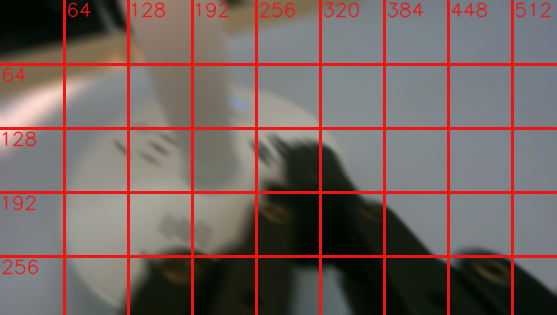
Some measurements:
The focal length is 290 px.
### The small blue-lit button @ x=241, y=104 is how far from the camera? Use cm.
about 14.4 cm

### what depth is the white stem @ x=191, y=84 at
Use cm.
about 7.6 cm

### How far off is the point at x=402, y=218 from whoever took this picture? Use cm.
about 14.2 cm

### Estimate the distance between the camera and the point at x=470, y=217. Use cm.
about 14.4 cm

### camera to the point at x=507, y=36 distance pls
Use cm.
about 26.3 cm

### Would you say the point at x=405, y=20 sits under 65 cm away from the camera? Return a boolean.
true

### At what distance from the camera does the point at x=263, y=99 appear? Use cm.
about 15.0 cm

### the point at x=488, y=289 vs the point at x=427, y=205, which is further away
the point at x=427, y=205

